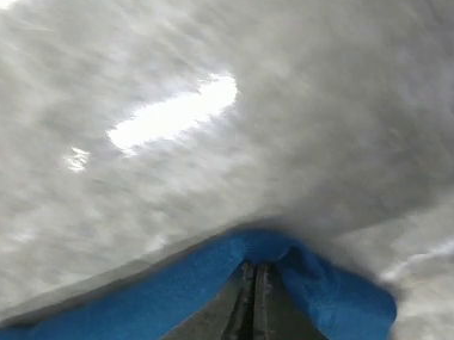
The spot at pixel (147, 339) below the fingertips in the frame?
Yes.
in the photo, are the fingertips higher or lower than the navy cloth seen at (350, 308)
Higher.
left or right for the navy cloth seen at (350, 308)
Right.
